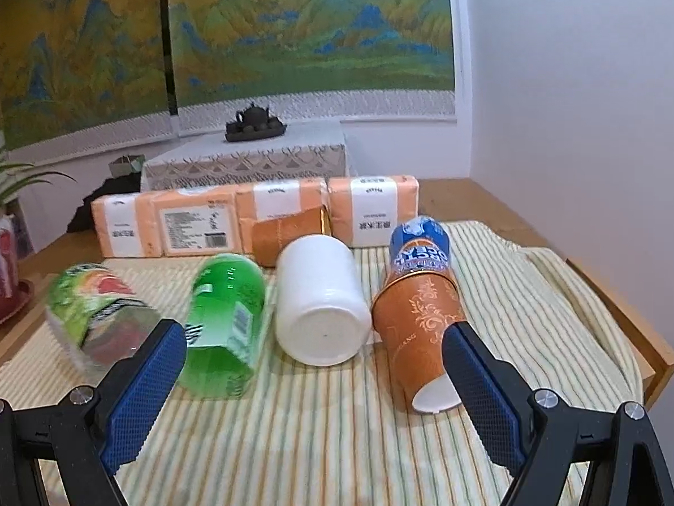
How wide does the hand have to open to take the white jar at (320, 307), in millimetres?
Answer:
69 millimetres
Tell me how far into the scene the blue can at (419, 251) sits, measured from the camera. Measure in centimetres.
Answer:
30.1 centimetres
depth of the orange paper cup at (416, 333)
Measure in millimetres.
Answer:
216 millimetres
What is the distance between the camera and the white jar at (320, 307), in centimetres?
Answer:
23.7 centimetres
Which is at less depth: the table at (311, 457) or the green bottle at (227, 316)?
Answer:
the table
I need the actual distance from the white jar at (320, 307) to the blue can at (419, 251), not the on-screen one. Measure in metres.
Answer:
0.115 metres
